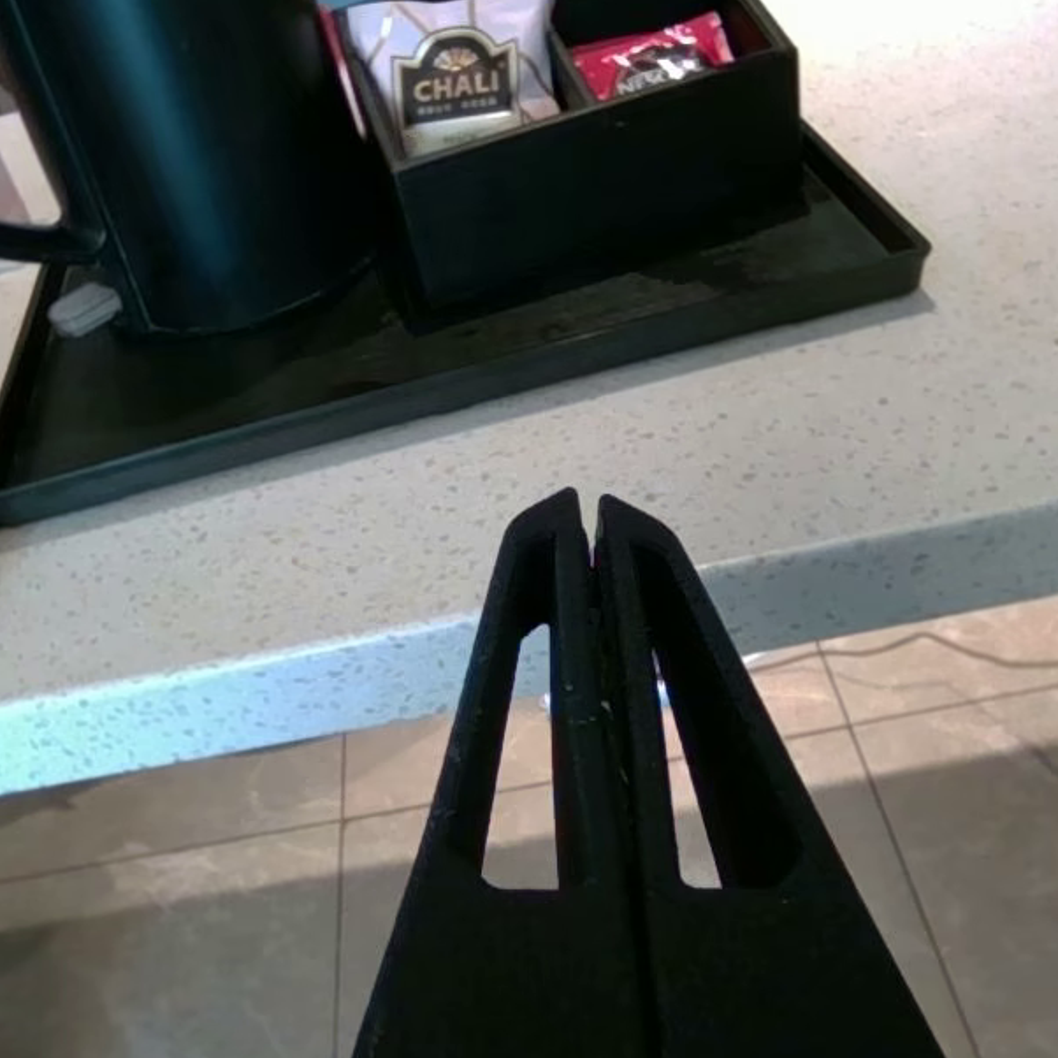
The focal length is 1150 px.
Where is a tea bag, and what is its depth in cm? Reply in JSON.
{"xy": [454, 55], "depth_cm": 48.1}
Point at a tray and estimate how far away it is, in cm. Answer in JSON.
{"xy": [132, 415], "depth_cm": 47.5}
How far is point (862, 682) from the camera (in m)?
1.38
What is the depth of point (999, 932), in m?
1.15
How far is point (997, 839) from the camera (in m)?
1.21
